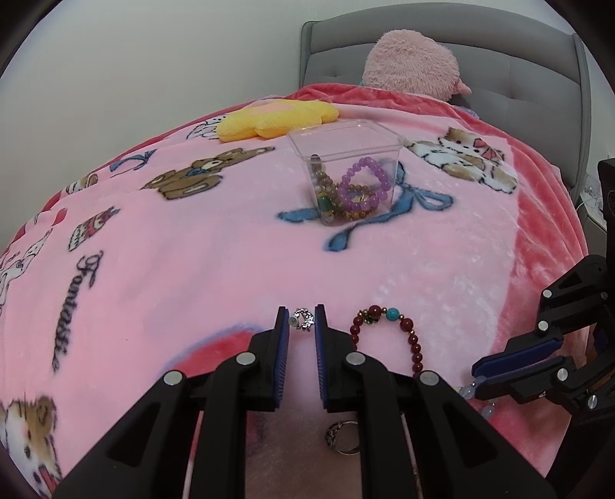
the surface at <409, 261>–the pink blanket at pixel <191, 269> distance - 17 cm
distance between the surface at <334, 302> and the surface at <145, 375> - 13 cm
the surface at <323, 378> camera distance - 7 cm
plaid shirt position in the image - Plaid shirt not found
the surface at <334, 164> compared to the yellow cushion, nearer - The surface at <334, 164>
